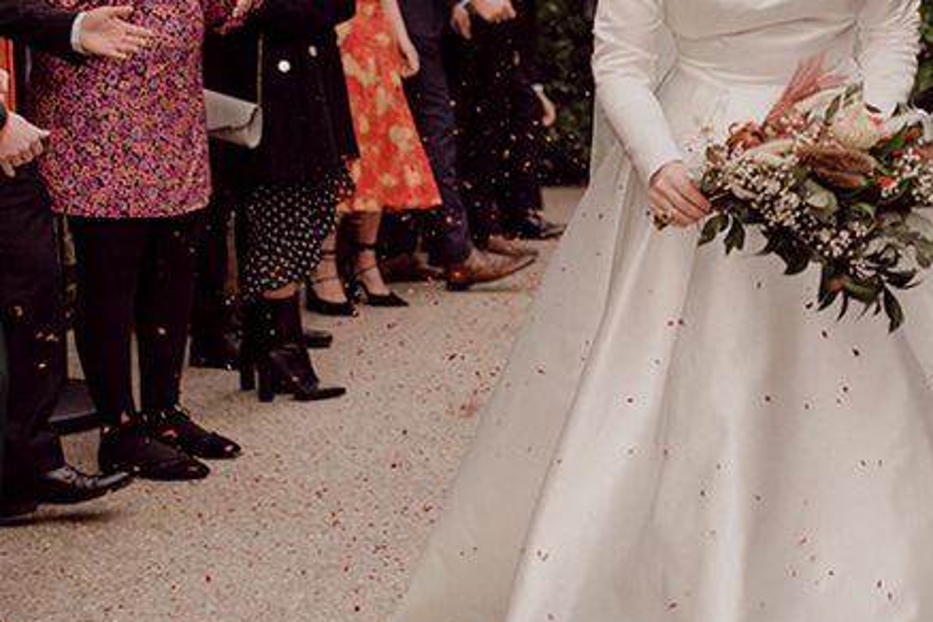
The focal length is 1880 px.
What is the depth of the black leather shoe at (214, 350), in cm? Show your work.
Edge pixels: (188, 353), (239, 353)
Actual size across the line of sight ≈ 18.6 cm
Size in the image = 239 − 188 = 51 px
Depth = focal length × actual size / size in the image = 1880 × 18.6 / 51 = 685.6 cm
